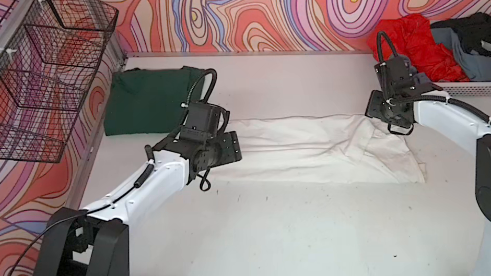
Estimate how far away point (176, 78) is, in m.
1.143
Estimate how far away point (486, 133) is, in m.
0.555
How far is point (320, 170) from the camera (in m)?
0.964
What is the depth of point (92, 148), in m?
1.075
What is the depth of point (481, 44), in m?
1.159
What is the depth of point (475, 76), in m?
1.076
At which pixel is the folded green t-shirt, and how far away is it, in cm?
(133, 105), 108.7 cm
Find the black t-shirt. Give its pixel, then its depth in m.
(481, 35), 1.135 m
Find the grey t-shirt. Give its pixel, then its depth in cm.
(476, 67), 107.6 cm
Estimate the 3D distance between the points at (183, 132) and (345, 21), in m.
0.691
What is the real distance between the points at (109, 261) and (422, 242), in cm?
67.5
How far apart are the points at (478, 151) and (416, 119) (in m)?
0.181
